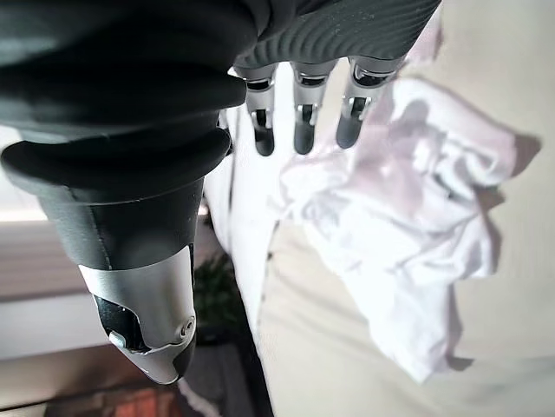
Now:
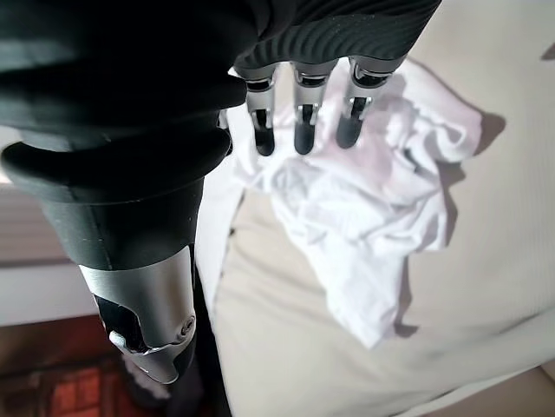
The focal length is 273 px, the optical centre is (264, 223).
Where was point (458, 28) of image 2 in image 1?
[479, 48]
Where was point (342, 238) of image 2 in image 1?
[379, 266]
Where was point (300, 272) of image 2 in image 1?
[340, 298]
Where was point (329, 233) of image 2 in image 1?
[364, 261]
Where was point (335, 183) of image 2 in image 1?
[365, 212]
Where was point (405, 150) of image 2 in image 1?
[435, 175]
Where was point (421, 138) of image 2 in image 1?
[451, 163]
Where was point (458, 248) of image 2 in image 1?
[507, 275]
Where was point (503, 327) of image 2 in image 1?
out of view
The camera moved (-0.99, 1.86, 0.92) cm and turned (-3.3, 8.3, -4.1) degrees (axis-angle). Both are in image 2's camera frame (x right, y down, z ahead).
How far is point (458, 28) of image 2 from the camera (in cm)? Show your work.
In image 1: (479, 48)
Lens distortion: small
Without the rotation = (479, 48) rotated by (3.3, -8.3, 4.1) degrees = (438, 58)
Disparity in y = 58 − 28 = 30 px
Pixels from centre = 58 − 223 = -165 px
Depth = (focal length × move down − pixels from centre × move ahead) / disparity = (273 × 1.86 − (-165) × 0.92) / 30 = (507.78 − (-151.8)) / 30 = 659.58 / 30 = 22.0 cm
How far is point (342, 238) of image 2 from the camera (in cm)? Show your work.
In image 1: (379, 266)
Lens distortion: small
Without the rotation = (379, 266) rotated by (3.3, -8.3, 4.1) degrees = (332, 255)
Disparity in y = 255 − 238 = 17 px
Pixels from centre = 255 − 223 = 32 px
Depth = (focal length × move down − pixels from centre × move ahead) / disparity = (273 × 1.86 − 32 × 0.92) / 17 = (507.78 − 29.44) / 17 = 478.34 / 17 = 28.1 cm
